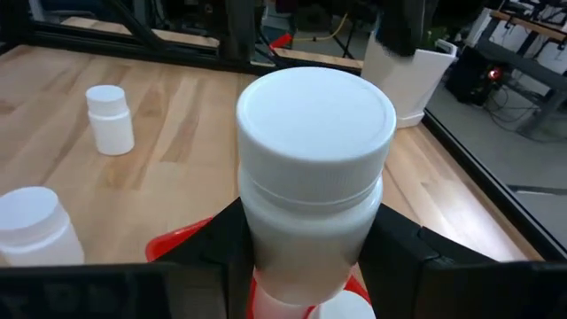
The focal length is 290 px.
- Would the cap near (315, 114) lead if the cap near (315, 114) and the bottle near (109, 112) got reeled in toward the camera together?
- yes
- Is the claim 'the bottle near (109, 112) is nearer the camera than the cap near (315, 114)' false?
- yes
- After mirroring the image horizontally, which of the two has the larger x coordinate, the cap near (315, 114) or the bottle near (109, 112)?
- the bottle
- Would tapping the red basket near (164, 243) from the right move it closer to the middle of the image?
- no
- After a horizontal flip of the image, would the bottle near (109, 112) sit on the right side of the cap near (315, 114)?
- yes
